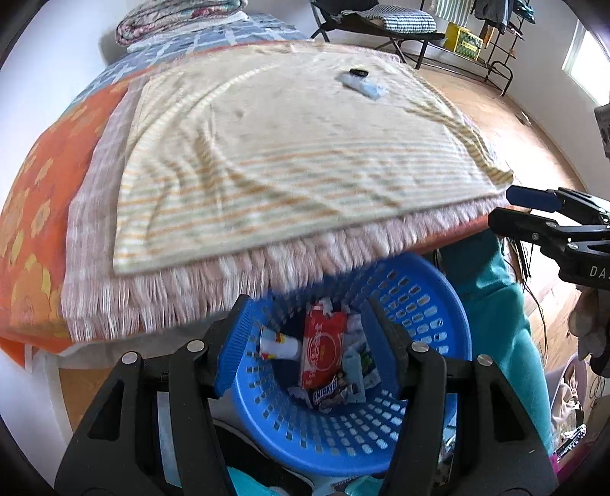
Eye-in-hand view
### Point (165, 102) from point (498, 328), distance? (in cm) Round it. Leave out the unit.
62

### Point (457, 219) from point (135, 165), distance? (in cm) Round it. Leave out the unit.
34

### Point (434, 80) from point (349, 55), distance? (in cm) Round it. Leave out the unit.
139

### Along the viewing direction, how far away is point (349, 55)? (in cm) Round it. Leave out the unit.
40

